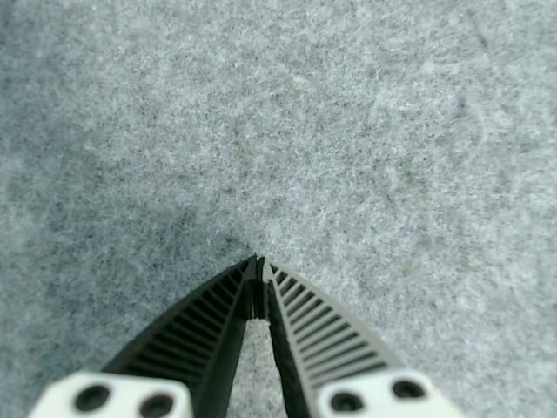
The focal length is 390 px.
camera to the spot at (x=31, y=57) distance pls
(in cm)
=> 13.2 centimetres
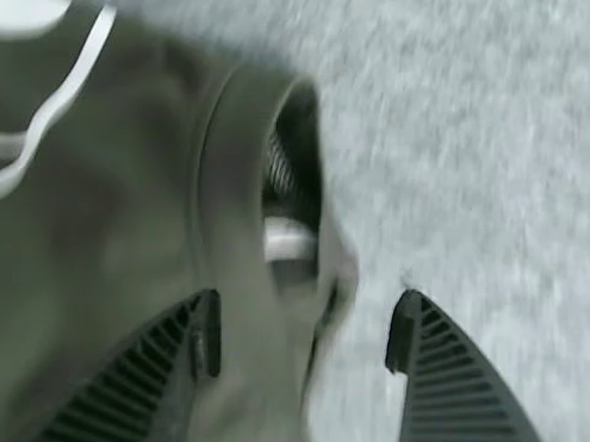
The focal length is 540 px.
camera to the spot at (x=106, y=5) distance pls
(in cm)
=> 18.4 centimetres
